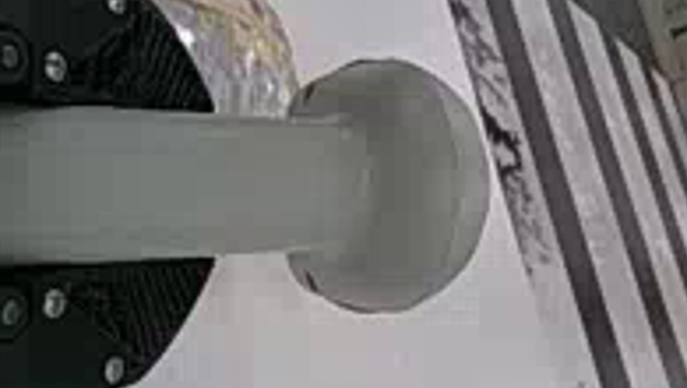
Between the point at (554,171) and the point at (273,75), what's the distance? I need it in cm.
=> 289.0 centimeters
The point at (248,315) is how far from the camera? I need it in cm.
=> 37.8 centimeters
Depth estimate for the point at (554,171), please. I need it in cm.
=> 309.4 centimeters
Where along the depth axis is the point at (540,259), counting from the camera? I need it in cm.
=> 266.2 centimeters
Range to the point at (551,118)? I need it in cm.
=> 329.4 centimeters
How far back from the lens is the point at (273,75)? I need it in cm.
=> 35.1 centimeters
